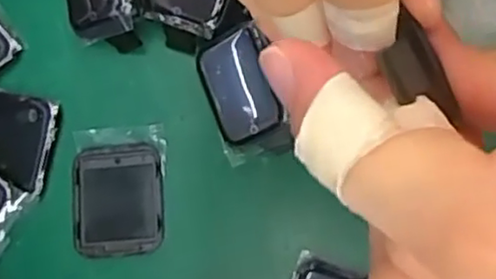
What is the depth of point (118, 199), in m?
0.234
